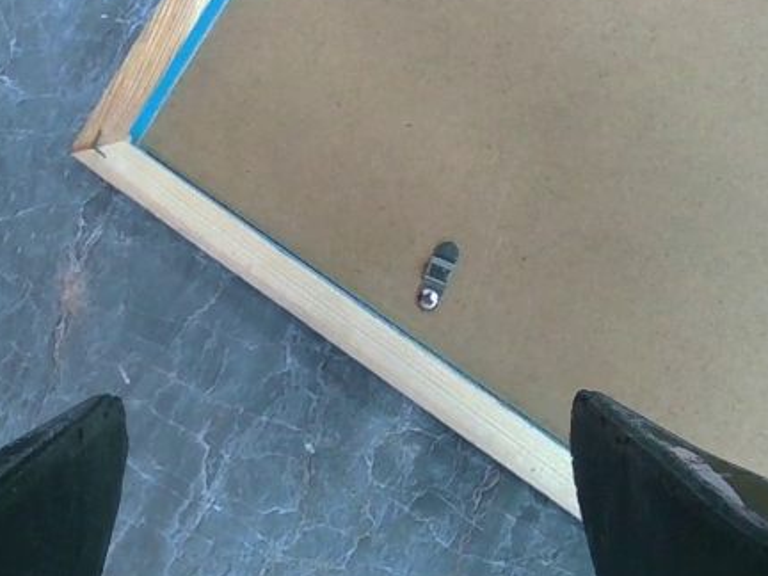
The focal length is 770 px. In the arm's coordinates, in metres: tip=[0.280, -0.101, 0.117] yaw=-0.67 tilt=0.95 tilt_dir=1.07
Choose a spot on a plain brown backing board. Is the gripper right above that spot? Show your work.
Plain brown backing board: pixel (722, 100)
Spot straight below the gripper: (419, 387)
Gap right in the picture ≈ 0.094 m
Gap up in the picture ≈ 0.087 m
Picture right, in the arm's axes = (cos(yaw), sin(yaw)) = (cos(-0.67), sin(-0.67)) = (0.784, -0.621)
Picture up, in the arm's axes = (-sin(yaw), cos(yaw)) = (0.621, 0.784)
Move = gap right × picture right + gap up × picture up = 0.094 × (0.784, -0.621) + 0.087 × (0.621, 0.784) = (0.128, 0.010) m
New position = tip + move = (0.280, -0.101) + (0.128, 0.010) = (0.408, -0.091) m
Distance to move = √(0.128² + 0.010²) = 0.128 m
Lined up (within 0.02 m)? 0.128 ≥ 0.02, so no
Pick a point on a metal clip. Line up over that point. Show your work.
Metal clip: pixel (445, 256)
Spot straight below the gripper: (419, 387)
Gap right in the picture ≈ 0.008 m
Gap up in the picture ≈ 0.042 m
Picture right, in the arm's axes = (cos(yaw), sin(yaw)) = (cos(-0.67), sin(-0.67)) = (0.784, -0.621)
Picture up, in the arm's axes = (-sin(yaw), cos(yaw)) = (0.621, 0.784)
Move = gap right × picture right + gap up × picture up = 0.008 × (0.784, -0.621) + 0.042 × (0.621, 0.784) = (0.032, 0.028) m
New position = tip + move = (0.280, -0.101) + (0.032, 0.028) = (0.312, -0.073) m
Distance to move = √(0.032² + 0.028²) = 0.043 m
Already lined up (within 0.02 m)? 0.043 ≥ 0.02, so no
